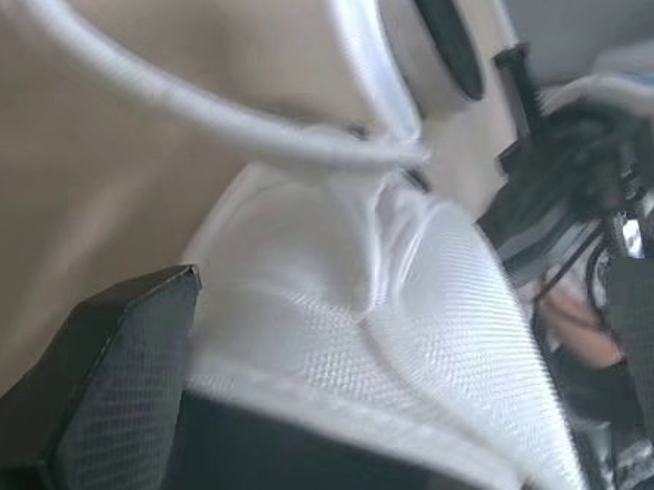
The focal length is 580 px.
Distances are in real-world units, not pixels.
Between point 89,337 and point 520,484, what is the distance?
0.082m

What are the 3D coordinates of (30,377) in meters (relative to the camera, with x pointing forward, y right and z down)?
(0.067, -0.034, 0.015)

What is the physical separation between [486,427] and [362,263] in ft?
0.122

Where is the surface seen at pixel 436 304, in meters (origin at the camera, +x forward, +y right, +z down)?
(0.112, 0.022, 0.011)

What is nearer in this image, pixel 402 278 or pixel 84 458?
pixel 84 458

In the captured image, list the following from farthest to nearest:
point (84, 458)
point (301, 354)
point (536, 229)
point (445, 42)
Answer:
point (445, 42) → point (536, 229) → point (301, 354) → point (84, 458)

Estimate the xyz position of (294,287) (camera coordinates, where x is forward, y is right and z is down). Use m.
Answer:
(0.108, -0.006, 0.008)

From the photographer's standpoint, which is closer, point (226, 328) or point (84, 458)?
point (84, 458)

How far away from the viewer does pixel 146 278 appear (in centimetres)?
9.0

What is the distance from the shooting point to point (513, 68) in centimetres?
23.4

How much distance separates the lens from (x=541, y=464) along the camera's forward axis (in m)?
0.106

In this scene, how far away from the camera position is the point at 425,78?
30.7 centimetres

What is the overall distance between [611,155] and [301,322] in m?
0.176

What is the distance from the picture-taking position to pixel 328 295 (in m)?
0.107

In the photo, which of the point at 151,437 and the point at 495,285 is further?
the point at 495,285

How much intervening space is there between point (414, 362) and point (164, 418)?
0.139 feet

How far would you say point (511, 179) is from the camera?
229 mm

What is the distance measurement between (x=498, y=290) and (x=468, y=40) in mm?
247

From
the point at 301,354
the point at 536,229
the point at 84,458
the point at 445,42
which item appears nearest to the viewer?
the point at 84,458

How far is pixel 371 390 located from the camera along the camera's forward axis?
0.095 metres

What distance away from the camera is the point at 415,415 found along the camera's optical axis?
9.7 cm

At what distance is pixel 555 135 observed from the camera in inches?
9.39

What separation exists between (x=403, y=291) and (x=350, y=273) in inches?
0.43
